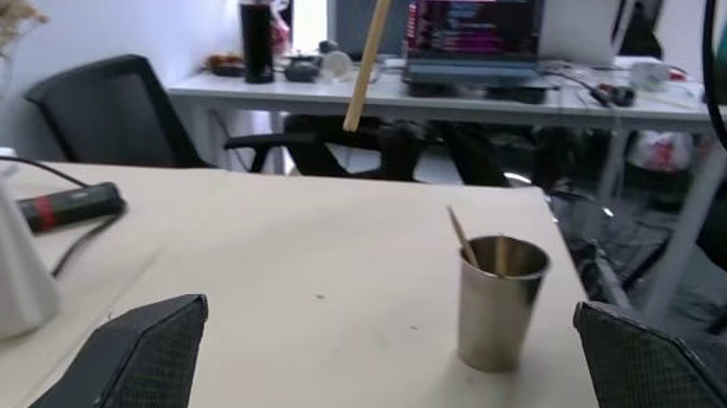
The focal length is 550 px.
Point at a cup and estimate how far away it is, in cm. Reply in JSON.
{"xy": [501, 303], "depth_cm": 36.2}
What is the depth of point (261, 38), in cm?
149.7
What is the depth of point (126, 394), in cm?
6.8
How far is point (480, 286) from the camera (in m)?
0.364
